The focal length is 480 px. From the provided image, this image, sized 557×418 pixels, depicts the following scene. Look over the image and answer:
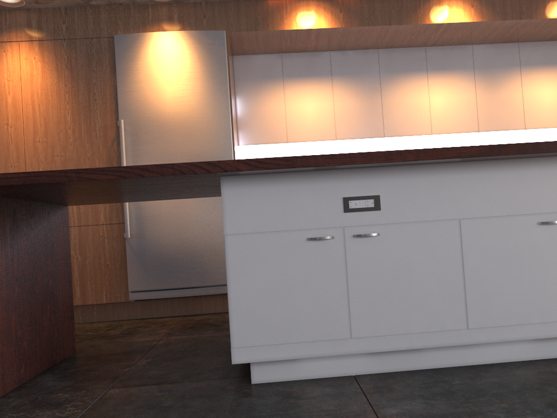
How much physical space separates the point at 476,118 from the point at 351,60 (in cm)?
140

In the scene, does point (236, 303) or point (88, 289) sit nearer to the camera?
point (236, 303)

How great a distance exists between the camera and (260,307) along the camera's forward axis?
2.06m

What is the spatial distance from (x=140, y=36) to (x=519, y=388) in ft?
12.7

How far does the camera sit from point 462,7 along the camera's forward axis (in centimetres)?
434

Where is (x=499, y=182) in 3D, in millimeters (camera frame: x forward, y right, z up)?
(2138, 890, 164)

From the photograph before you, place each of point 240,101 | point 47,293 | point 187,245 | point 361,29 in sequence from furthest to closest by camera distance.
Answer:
point 240,101 → point 361,29 → point 187,245 → point 47,293

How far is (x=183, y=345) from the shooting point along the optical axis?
9.78 feet

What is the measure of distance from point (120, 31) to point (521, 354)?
3928 mm

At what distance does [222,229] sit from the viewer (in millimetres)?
4107

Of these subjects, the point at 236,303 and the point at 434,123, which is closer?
the point at 236,303

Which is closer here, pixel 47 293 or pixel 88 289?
pixel 47 293

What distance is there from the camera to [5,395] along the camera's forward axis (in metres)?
2.18

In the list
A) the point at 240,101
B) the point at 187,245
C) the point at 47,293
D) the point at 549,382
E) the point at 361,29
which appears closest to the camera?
the point at 549,382

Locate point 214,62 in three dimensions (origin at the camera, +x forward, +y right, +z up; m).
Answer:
(4.15, -0.73, 1.35)

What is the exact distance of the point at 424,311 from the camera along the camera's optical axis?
2102 mm

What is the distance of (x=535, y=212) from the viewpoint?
214 centimetres

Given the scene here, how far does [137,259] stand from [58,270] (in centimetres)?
123

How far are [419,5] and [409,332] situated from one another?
3.34 metres

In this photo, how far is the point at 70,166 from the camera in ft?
13.5

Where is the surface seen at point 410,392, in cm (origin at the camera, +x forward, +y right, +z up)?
(187, 44, -67)

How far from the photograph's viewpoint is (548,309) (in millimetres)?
2135

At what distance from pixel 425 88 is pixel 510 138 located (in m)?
1.12
